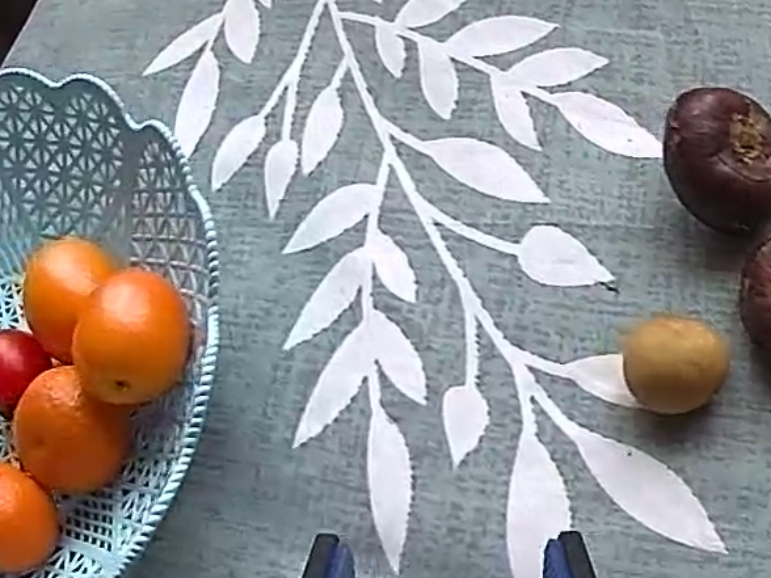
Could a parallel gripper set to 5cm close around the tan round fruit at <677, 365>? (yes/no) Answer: Yes
